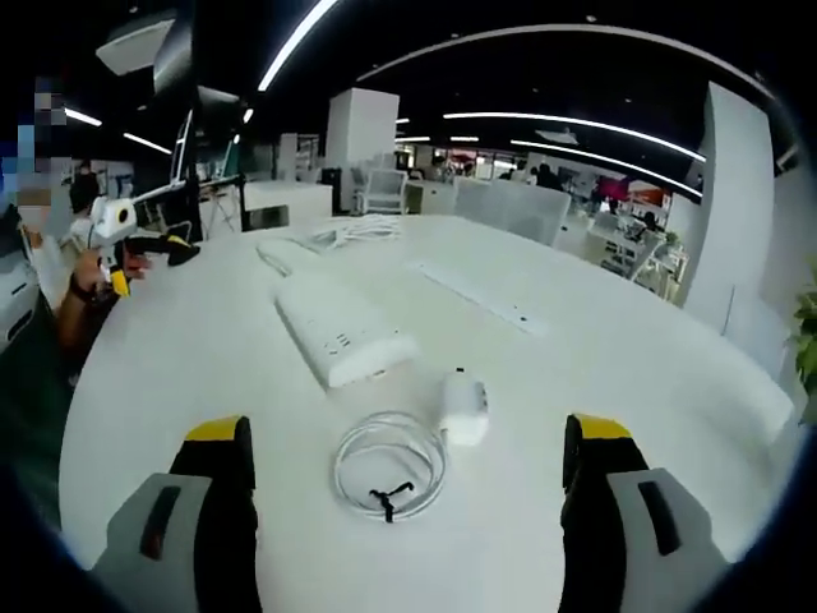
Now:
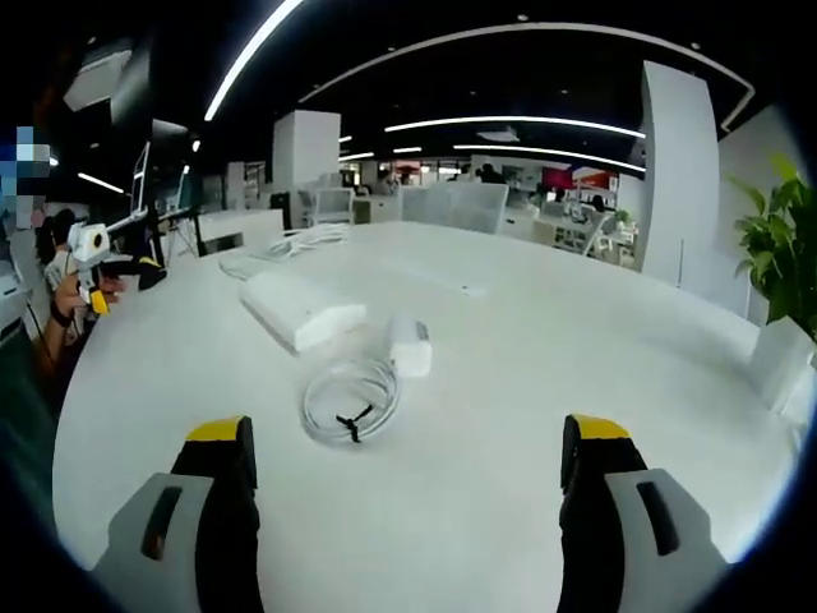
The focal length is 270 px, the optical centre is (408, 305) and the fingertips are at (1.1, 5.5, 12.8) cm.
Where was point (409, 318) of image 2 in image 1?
[466, 380]
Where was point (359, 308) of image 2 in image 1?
[407, 342]
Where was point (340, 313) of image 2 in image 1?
[384, 349]
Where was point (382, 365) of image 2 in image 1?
[429, 435]
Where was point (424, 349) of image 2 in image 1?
[480, 423]
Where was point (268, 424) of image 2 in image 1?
[291, 480]
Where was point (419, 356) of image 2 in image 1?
[473, 429]
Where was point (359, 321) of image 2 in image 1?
[405, 356]
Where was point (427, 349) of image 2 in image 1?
[483, 422]
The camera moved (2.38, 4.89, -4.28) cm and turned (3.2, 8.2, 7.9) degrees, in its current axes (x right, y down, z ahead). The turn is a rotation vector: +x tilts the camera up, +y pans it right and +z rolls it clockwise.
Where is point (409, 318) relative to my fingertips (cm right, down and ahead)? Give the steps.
In image 1: (466, 380)
Lens distortion: small
With the camera's turn undone = (466, 380) rotated by (-3.2, -8.2, -7.9) degrees = (438, 389)
Shift in y = 389 - 318 = 71 px
Pixels from centre = 389 - 305 = 84 px
Depth = (focal length * move down - pixels from centre * move ahead) / shift = (270 * 4.89 - 84 * (-4.28)) / 71 = (1320.3 - (-359.52)) / 71 = 1679.82 / 71 = 23.7 cm
Right of the camera = (x - centre x) * depth / focal length = (409 - 408) * 23.7 / 270 = 0.1 cm
Down from the camera = (y - centre y) * depth / focal length = (318 - 305) * 23.7 / 270 = 1.1 cm
Offset = (right, down, depth) - fingertips = (0.1, 1.1, 23.7) - (1.1, 5.5, 12.8) = (-1.0, -4.4, 10.9) cm
Between the fingers? no
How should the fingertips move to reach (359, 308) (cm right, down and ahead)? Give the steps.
In image 1: (407, 342)
Lens distortion: small
With the camera's turn undone = (407, 342) rotated by (-3.2, -8.2, -7.9) degrees = (374, 360)
Shift in y = 360 - 308 = 52 px
Pixels from centre = 360 - 305 = 55 px
Depth = (focal length * move down - pixels from centre * move ahead) / shift = (270 * 4.89 - 55 * (-4.28)) / 52 = (1320.3 - (-235.4)) / 52 = 1555.7 / 52 = 29.9 cm
Right of the camera = (x - centre x) * depth / focal length = (359 - 408) * 29.9 / 270 = -5.4 cm
Down from the camera = (y - centre y) * depth / focal length = (308 - 305) * 29.9 / 270 = 0.3 cm
Offset = (right, down, depth) - fingertips = (-5.4, 0.3, 29.9) - (1.1, 5.5, 12.8) = (-6.5, -5.2, 17.1) cm
Between the fingers? no
